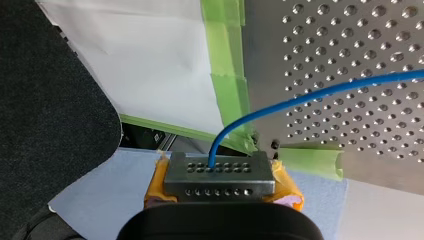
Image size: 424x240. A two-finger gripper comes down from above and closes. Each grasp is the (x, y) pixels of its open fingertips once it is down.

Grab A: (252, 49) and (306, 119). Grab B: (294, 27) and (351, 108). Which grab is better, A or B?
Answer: B

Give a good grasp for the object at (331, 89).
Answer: [[297, 87], [354, 62]]

